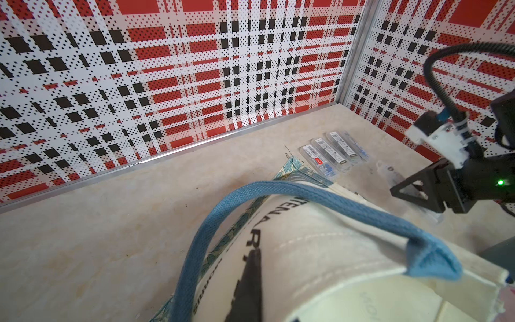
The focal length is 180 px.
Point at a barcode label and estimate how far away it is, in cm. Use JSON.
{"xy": [335, 135], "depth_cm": 59.9}
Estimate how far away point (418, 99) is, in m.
0.589
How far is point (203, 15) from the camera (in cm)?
41.6
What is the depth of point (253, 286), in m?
0.072
